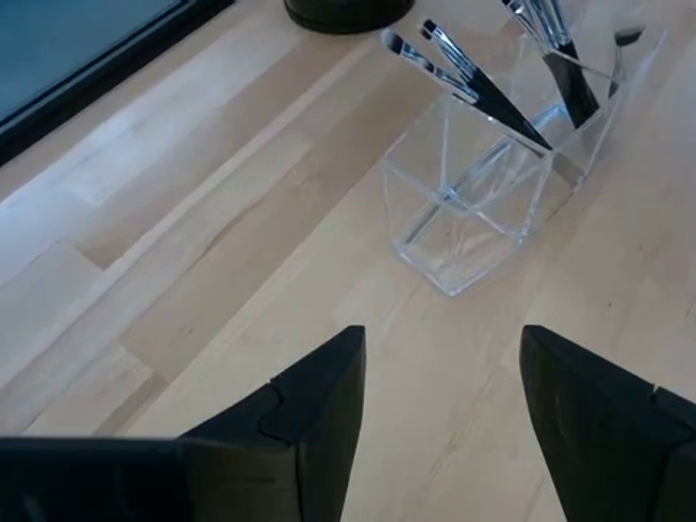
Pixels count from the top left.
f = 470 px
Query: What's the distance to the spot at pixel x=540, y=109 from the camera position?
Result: Approx. 13.6 in.
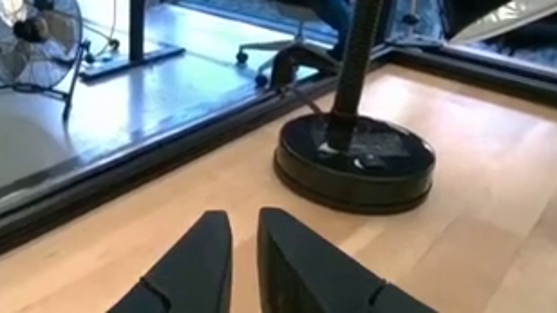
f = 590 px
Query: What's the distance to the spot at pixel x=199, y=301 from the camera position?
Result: Approx. 2.7 in.
